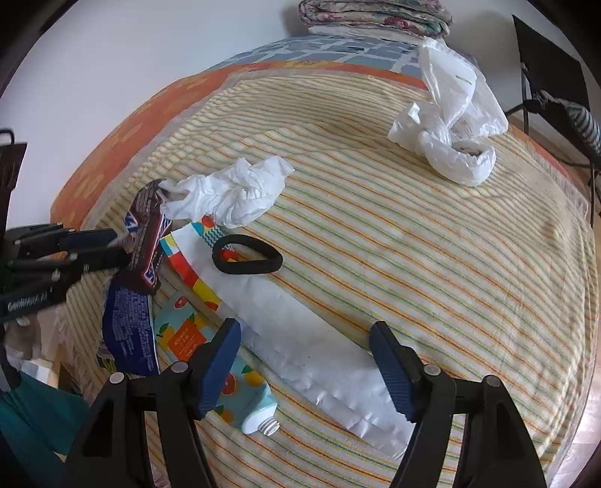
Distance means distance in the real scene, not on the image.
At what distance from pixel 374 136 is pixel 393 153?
3.0 cm

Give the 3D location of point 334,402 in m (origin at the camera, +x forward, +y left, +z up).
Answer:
(0.102, -0.016, -0.073)

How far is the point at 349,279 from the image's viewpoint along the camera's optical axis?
133 mm

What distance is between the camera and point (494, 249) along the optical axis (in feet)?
0.418

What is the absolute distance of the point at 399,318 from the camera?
0.393 ft

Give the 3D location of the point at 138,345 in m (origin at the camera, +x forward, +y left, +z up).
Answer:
(0.121, 0.112, -0.058)

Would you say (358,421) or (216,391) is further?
(358,421)

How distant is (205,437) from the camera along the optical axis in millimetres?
101

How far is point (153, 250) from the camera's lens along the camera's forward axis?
12.3 cm

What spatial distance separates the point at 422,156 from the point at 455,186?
38mm

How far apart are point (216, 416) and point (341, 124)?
0.261 meters

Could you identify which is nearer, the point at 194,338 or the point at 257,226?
the point at 194,338

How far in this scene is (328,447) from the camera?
0.093m

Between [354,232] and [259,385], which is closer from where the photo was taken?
[259,385]

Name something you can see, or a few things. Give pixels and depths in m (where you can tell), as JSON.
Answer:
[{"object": "black oval ring", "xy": [247, 259]}, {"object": "knotted white plastic bag", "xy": [451, 124], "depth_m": 0.125}]

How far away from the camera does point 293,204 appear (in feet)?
0.530

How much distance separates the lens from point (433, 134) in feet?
0.431

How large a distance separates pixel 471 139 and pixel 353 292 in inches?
5.84
